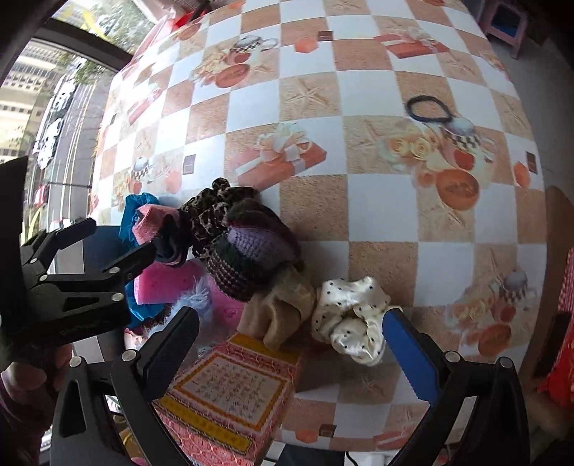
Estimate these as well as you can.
Camera distance of the spot at column 233, row 274? (Unit: mm) Tell me briefly. -> The depth is 156 millimeters.
From the camera's point of view, is the spot at column 327, row 156 more than 480 millimeters away? Yes or no? -> No.
What distance is the spot at column 266, row 354 from the camera at? (Unit: mm) Tell me briefly. -> Somewhere near 180 millimeters.
How far off is the spot at column 309, row 223 from whoever took this picture? (Unit: mm) Tell me briefly. -> About 208 millimeters.
